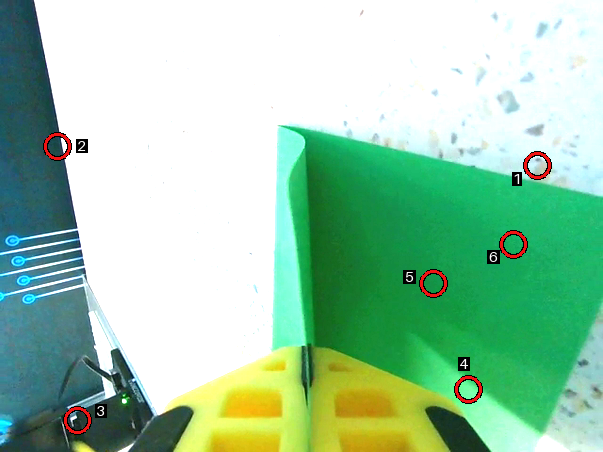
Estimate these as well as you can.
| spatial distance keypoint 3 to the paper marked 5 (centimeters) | 47.6 |
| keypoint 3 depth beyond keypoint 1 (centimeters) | 34.3 |
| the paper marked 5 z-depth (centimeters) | 9.2 |
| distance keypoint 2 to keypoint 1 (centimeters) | 65.6 |
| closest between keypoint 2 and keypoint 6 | keypoint 6 |
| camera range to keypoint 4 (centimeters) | 9.1 |
